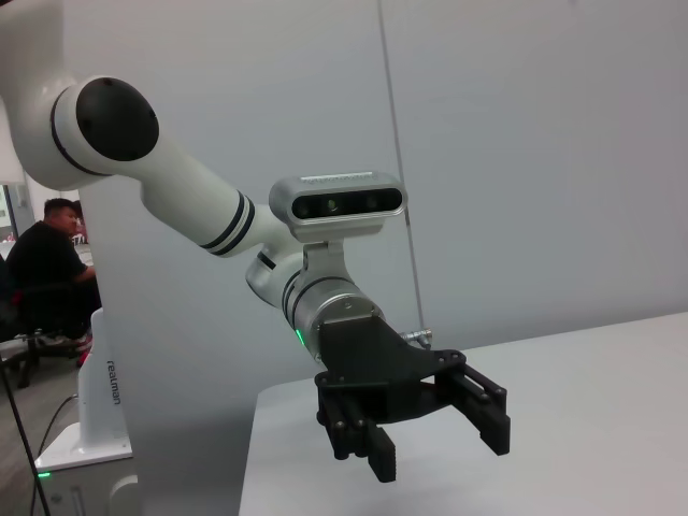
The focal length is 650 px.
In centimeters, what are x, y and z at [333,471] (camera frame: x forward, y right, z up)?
(58.7, -1.6, -19.0)

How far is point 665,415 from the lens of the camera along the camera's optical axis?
0.611 meters

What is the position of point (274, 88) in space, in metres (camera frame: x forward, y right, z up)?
(0.796, -0.093, 0.208)

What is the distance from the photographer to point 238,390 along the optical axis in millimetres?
853

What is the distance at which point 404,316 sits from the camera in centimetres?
85.0

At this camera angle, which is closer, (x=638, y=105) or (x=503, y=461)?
(x=503, y=461)

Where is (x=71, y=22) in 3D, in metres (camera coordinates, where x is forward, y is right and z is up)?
(0.768, -0.327, 0.278)

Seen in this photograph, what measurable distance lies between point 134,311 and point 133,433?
16.3 cm

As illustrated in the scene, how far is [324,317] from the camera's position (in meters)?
0.448

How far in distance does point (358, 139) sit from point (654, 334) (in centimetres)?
43.8

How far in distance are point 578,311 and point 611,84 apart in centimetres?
29.2

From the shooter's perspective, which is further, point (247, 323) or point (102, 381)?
point (102, 381)

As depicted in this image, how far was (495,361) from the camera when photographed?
796 millimetres

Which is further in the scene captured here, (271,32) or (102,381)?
(102,381)

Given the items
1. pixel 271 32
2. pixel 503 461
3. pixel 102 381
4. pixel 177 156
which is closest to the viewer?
pixel 177 156

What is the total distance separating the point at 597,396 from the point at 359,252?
0.327 metres

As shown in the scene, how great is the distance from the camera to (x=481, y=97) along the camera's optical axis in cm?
81.6

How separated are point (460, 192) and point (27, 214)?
2.511 m

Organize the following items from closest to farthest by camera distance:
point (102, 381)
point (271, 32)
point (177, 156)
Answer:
point (177, 156), point (271, 32), point (102, 381)

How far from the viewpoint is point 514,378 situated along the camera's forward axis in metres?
0.738

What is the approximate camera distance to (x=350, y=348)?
0.421m

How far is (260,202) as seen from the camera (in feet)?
2.670

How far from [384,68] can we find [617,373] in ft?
1.463
